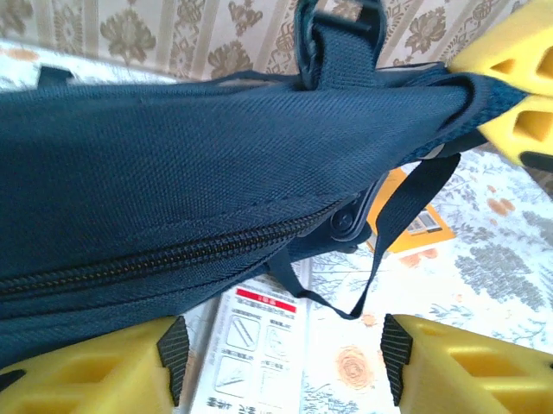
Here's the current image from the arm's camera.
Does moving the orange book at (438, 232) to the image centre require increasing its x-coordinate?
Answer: no
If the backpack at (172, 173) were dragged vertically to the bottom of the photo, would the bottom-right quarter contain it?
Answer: no
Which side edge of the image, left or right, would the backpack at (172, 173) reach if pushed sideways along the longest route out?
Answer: right
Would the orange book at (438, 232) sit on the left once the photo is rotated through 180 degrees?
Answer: yes
